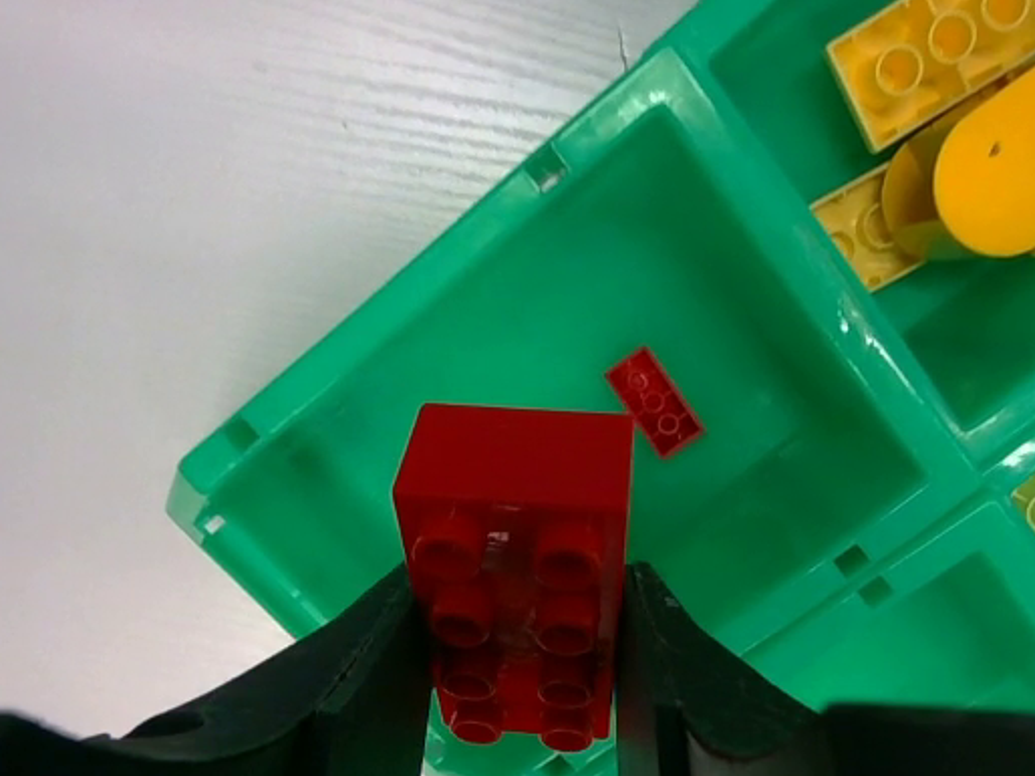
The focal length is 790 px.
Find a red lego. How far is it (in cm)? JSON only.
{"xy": [510, 496], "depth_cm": 10.7}
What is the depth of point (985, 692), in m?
0.272
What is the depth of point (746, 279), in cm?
19.3
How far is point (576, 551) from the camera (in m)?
0.105
